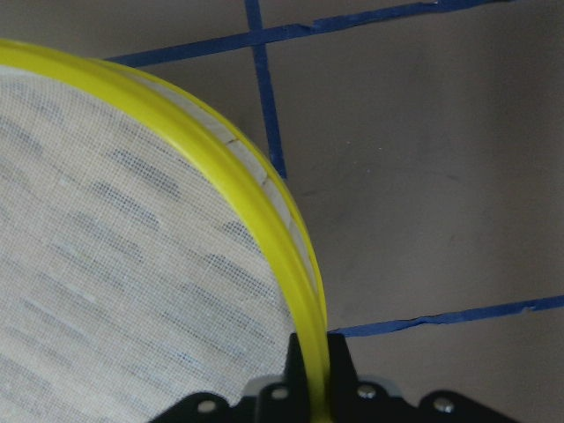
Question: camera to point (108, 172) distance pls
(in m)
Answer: about 0.172 m

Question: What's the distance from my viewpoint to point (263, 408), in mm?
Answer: about 108 mm

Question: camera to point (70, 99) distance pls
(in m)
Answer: about 0.154 m

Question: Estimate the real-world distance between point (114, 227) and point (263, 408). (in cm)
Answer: about 11.0 cm

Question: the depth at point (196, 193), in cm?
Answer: about 16.6 cm

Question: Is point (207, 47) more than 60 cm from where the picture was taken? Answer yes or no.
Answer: no

